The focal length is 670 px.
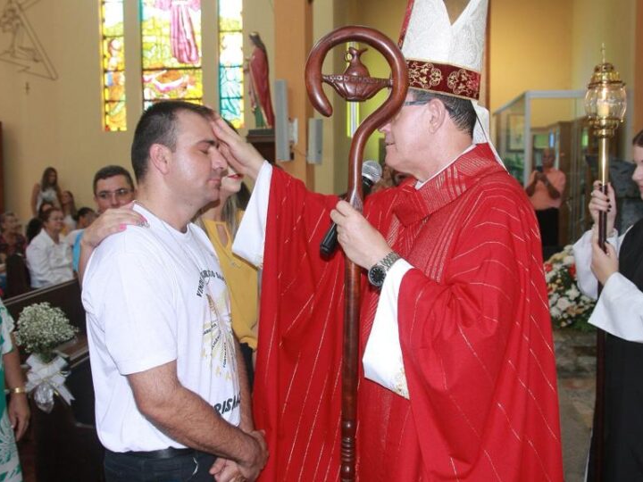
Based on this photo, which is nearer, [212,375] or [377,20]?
[212,375]

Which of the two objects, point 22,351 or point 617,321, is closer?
point 617,321

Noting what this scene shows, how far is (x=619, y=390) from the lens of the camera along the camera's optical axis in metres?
2.41

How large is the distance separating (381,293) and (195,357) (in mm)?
463

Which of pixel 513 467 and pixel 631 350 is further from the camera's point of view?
pixel 631 350

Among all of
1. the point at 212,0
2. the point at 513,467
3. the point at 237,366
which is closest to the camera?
the point at 513,467

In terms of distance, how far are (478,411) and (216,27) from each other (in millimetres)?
10822

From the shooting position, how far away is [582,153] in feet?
28.1

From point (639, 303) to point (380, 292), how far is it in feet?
3.71

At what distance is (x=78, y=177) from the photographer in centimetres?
1186

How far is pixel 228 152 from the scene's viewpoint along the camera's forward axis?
185 centimetres

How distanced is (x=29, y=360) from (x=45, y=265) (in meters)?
3.65

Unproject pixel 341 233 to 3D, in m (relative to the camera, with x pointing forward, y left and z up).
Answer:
(1.58, -0.05, 0.02)

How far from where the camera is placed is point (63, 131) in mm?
11793

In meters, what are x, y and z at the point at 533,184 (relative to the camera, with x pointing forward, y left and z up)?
(8.38, -2.64, 0.71)

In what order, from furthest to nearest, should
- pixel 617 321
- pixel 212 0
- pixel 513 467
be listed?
pixel 212 0 → pixel 617 321 → pixel 513 467

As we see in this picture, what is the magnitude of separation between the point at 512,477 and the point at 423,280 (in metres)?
0.47

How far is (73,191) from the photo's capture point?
1193cm

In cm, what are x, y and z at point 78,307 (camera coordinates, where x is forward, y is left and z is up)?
(448, 163, -44)

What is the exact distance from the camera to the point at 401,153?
1.74 meters

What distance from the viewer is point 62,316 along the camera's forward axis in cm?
296

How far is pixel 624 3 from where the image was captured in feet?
29.5

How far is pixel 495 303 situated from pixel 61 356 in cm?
215
